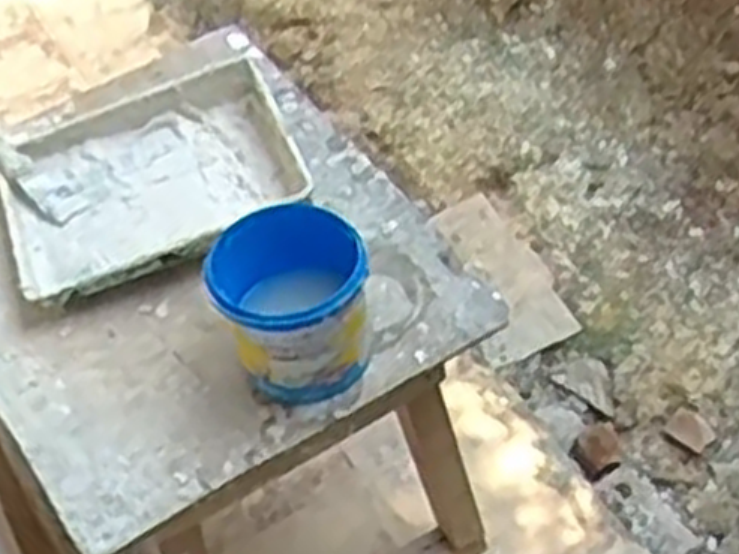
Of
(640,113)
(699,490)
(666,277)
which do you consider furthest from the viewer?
(640,113)

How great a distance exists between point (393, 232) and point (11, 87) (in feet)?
4.688

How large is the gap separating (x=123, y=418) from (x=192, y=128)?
450 mm

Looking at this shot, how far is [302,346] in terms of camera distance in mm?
1187

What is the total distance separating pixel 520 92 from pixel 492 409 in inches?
39.25

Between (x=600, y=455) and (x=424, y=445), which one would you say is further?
(x=600, y=455)

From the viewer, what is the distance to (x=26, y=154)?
5.029 ft

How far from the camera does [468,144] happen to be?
252.3 cm

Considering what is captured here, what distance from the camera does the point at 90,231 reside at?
57.00 inches

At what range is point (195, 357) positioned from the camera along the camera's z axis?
4.332 feet

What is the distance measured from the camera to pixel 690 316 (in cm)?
211.4

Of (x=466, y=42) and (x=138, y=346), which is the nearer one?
(x=138, y=346)

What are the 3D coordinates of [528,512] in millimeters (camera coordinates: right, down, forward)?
(250, 374, 1734)

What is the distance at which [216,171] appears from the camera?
150.0cm

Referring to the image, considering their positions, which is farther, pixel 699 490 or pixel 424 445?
pixel 699 490

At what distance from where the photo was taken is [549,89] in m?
2.618

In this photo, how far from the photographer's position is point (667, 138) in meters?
2.436

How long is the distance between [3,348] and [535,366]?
101.9cm

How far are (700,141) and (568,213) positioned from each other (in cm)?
37.5

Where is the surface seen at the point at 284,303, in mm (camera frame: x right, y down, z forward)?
(-87, 28, 1186)

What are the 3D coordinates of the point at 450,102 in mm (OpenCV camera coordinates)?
(189, -402, 2594)

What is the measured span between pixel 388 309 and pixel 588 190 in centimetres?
114.2

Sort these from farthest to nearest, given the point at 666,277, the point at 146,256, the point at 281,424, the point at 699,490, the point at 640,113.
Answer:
the point at 640,113 → the point at 666,277 → the point at 699,490 → the point at 146,256 → the point at 281,424
